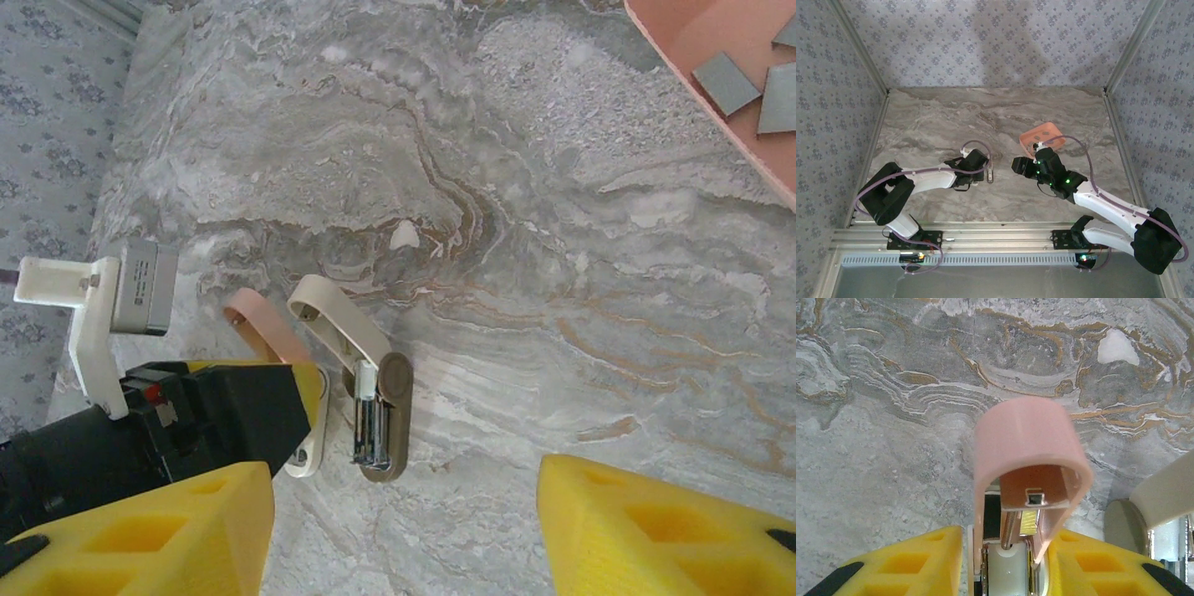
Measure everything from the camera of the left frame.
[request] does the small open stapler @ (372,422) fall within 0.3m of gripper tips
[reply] yep
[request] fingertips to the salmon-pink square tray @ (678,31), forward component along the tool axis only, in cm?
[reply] Looks like 16.2cm.
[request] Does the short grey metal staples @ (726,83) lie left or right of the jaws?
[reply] The answer is right.
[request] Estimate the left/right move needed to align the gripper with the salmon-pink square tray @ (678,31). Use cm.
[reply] About 11.7cm right, I think.
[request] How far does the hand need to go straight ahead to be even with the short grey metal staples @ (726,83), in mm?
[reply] 135mm more.
